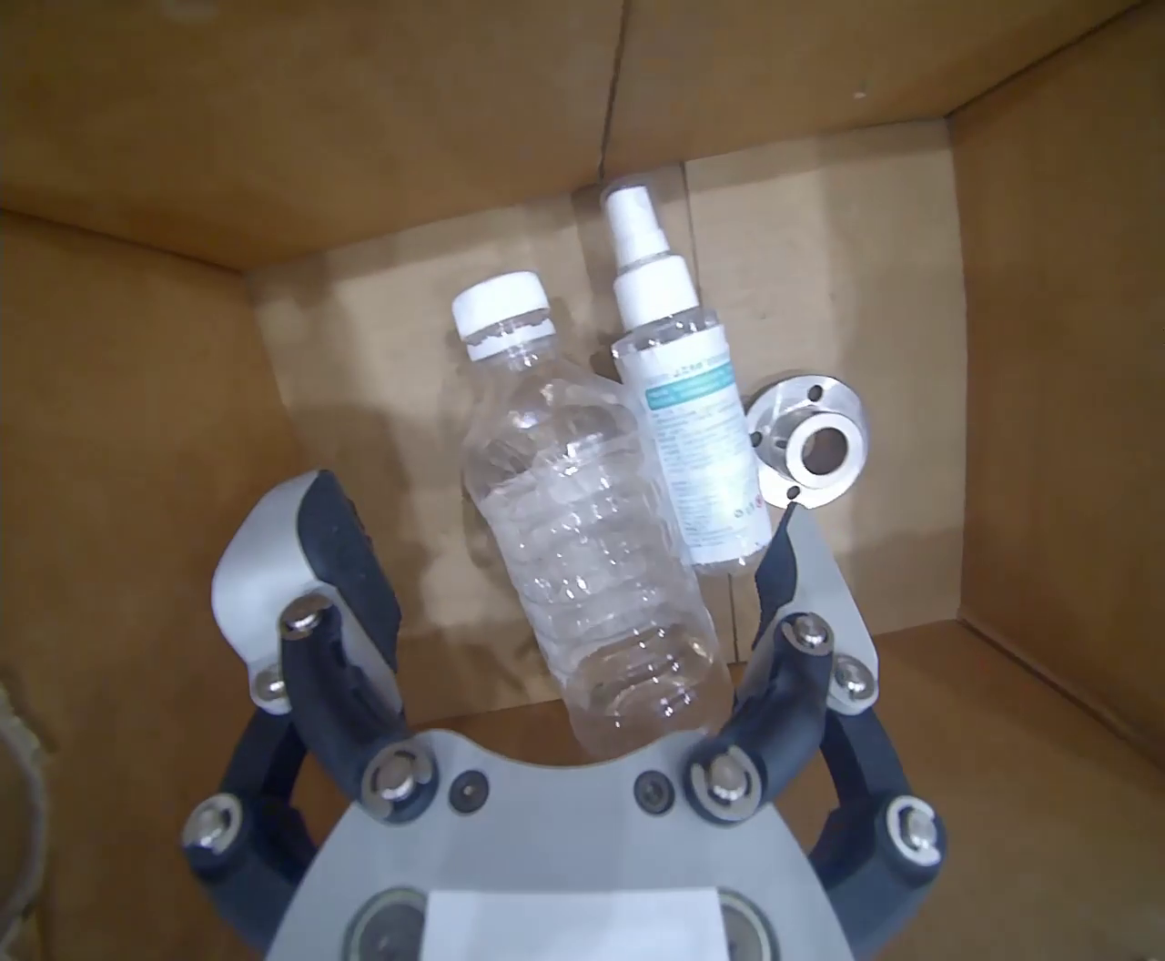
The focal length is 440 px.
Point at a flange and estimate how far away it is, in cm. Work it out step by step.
Position in the image: (804, 442)
Edges: (796, 376), (823, 505)
Span in the image = √((823 - 796)² + (505 - 376)²) = 132 px
Real span ≈ 5.4 cm
Distance = focal length × real span / span in the image = 440 × 5.4 / 132 = 18.0 cm
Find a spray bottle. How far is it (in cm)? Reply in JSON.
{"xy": [691, 411], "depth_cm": 14.8}
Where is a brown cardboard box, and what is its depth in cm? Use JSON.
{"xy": [271, 136], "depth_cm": 9.2}
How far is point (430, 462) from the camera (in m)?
0.183
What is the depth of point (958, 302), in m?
0.155
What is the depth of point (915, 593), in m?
0.185
